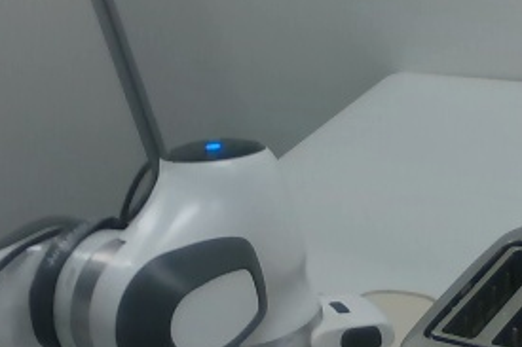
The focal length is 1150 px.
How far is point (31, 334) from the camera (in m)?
0.751
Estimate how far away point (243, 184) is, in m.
0.736
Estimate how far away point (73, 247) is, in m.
0.735
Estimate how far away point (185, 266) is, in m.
0.699
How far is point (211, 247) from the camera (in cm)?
71.7
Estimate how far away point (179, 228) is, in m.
0.713
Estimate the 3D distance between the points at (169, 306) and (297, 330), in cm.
12.2
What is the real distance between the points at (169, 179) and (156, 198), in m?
0.015
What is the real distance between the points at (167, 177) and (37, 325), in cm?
12.7
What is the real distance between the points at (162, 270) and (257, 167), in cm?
9.9
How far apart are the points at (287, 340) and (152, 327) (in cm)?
12.2
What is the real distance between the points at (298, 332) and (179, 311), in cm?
11.7
